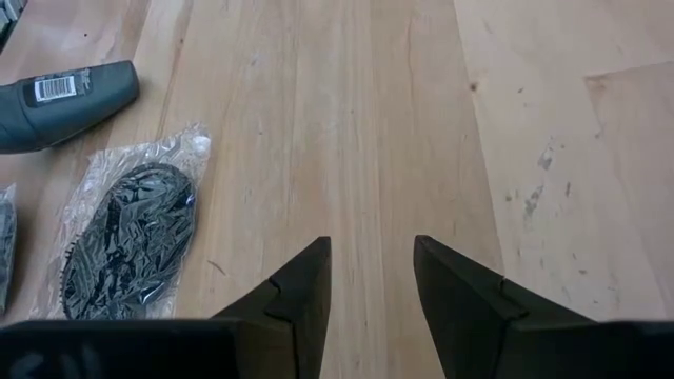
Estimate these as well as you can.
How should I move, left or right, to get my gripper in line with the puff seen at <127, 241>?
Left.

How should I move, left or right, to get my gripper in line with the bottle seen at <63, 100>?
Left.

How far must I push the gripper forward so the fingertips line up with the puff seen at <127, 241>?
0.074 meters.

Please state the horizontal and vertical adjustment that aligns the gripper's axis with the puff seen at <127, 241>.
0.130 meters left / 0.038 meters down.

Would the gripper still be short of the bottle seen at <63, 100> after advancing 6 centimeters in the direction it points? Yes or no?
Yes.

